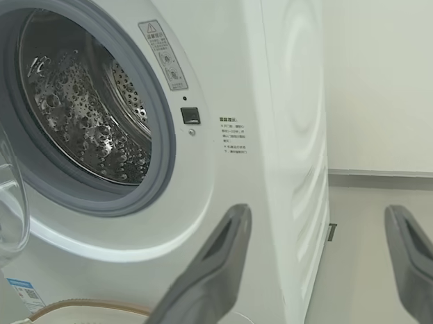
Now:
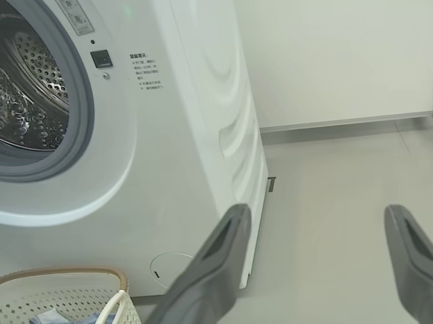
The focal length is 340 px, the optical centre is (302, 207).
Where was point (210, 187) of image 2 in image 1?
[276, 250]
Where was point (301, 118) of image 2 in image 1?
[371, 165]
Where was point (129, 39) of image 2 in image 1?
[221, 102]
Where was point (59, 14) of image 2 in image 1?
[156, 68]
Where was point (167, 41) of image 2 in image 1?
[260, 108]
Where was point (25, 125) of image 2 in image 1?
[108, 148]
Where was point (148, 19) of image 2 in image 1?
[245, 85]
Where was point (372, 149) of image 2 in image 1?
out of view
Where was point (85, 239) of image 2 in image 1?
[143, 279]
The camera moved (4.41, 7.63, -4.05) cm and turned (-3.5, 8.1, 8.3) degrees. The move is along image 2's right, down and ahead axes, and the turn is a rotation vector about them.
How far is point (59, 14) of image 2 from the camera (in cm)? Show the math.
Same point in image 1: (156, 68)
Lens distortion: too large to triangulate
Estimated depth ≈ 40.2 cm
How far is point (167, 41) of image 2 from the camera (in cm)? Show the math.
Same point in image 1: (260, 108)
Lens distortion: small
Corrected for the turn = (260, 108) rotated by (3.5, -8.1, -8.3) degrees = (192, 93)
Disparity in y = 93 - 41 = 52 px
Pixels from centre = 93 - 207 = -114 px
Depth = (focal length * move down - pixels from centre * move ahead) / disparity = (340 * 7.63 - (-114) * (-4.05)) / 52 = (2594.2 - 461.7) / 52 = 2132.5 / 52 = 41.0 cm
